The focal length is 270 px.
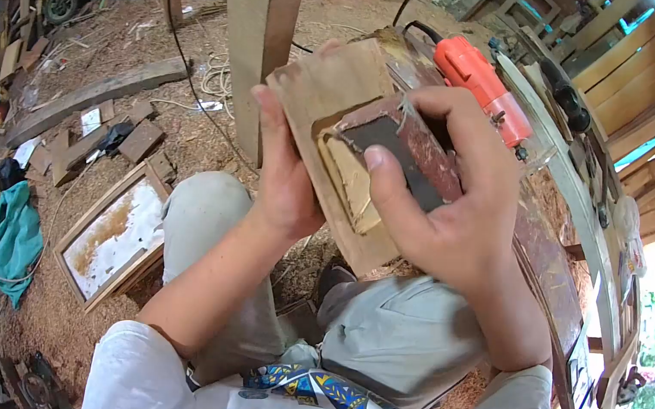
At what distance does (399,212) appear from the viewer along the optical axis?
0.14 m

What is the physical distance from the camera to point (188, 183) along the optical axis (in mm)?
306

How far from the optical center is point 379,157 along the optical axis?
0.14 metres

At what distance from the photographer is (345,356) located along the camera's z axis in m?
0.37

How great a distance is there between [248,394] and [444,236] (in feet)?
0.82

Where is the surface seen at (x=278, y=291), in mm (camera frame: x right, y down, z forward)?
(-152, 272, 785)

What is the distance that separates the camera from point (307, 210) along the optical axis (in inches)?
8.38

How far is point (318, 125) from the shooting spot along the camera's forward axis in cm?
16.2

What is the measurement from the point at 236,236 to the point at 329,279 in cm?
58.3

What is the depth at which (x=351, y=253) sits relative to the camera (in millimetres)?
203

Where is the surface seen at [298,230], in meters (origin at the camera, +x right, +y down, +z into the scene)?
(-0.025, 0.023, 0.225)

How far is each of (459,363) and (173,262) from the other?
1.286ft

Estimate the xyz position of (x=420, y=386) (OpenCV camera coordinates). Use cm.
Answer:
(12.7, 24.3, 27.7)

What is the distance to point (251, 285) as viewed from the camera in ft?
0.79

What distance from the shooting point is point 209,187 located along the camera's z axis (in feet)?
0.99
